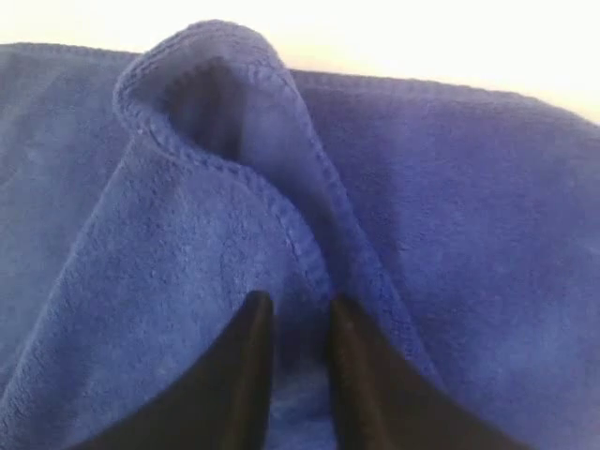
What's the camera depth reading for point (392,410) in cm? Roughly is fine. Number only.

7

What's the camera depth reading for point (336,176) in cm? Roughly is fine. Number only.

15

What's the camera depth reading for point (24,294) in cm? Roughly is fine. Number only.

18

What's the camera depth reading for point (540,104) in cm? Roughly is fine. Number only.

14

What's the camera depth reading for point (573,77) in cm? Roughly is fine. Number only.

14

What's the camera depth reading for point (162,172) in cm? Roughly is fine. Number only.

16

